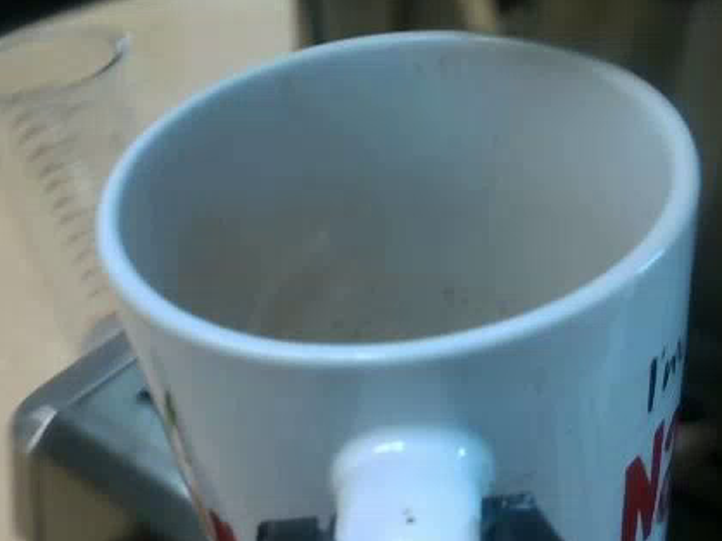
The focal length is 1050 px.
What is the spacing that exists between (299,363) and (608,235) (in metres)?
0.070

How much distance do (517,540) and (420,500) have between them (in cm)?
1.7

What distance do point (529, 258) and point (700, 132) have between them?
7.9cm

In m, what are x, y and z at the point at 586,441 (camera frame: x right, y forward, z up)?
(0.030, 0.139, -0.023)

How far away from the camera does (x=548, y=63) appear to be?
0.177 m

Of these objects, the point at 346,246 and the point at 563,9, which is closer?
the point at 346,246

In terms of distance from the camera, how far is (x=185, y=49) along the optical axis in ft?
2.082

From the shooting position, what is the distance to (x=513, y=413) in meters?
0.130

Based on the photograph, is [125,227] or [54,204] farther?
[54,204]

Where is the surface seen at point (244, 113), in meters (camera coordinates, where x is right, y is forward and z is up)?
(-0.019, 0.179, 0.026)

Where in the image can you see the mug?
(403,260)

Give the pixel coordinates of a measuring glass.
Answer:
(49, 139)

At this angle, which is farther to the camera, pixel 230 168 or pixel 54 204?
pixel 54 204

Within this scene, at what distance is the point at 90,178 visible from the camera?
0.355 m

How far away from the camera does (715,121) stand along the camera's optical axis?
243 mm

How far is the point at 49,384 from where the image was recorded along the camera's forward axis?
307 millimetres

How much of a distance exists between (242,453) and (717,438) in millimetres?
159

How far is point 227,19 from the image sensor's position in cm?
66.6

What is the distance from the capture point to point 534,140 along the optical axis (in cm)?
18.4
